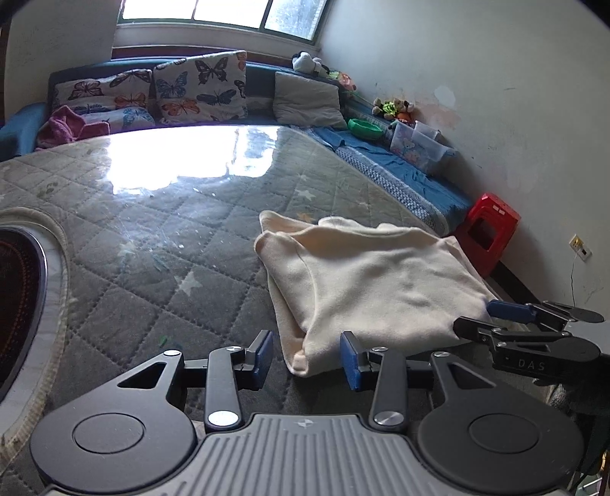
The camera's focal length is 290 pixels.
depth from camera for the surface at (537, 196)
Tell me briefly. Depth: 134.0 centimeters.
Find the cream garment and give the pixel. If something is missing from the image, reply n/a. (374, 282)
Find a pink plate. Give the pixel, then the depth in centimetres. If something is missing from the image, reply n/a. n/a
